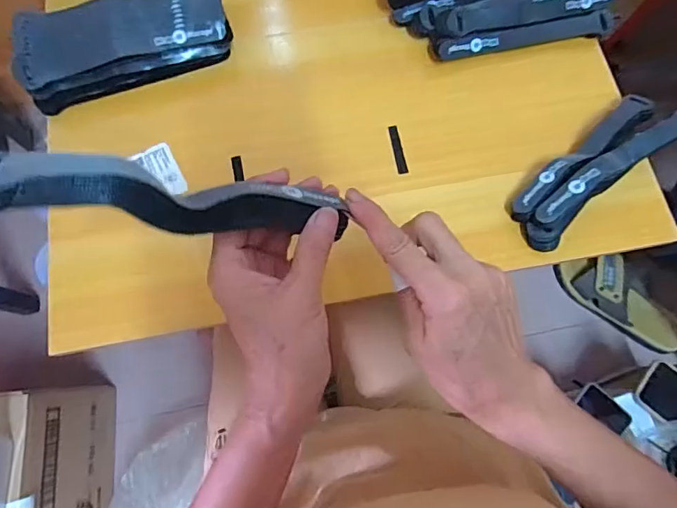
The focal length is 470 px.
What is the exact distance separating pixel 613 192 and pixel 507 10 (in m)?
0.220

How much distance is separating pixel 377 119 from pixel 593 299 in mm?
642

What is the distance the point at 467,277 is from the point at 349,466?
0.207m

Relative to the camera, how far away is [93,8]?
44.0 centimetres

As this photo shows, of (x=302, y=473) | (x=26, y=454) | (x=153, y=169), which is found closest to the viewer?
(x=302, y=473)

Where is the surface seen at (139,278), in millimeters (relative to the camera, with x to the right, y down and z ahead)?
(-190, 22, 446)

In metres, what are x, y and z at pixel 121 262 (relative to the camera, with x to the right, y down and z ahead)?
(-0.204, 0.006, 0.440)

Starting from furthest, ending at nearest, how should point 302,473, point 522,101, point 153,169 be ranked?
point 522,101 > point 153,169 > point 302,473

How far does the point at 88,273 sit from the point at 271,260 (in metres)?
0.237

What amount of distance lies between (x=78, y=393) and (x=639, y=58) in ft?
4.920

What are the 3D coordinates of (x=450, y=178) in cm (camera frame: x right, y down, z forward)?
(12.5, -8.6, 53.4)

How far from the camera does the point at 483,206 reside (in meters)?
0.520

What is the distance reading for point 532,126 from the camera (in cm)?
52.1

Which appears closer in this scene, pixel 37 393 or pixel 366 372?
pixel 366 372

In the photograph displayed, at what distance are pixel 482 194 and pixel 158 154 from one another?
1.130 ft

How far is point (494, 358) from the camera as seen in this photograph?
0.268 meters

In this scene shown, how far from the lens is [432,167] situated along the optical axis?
539mm

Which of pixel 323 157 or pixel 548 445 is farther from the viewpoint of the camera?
pixel 323 157

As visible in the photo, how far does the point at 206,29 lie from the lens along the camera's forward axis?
45.1 centimetres

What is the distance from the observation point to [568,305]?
967 millimetres

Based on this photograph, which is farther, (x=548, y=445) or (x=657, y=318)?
(x=657, y=318)

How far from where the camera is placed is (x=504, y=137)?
1.725 feet

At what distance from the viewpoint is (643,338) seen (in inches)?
36.64
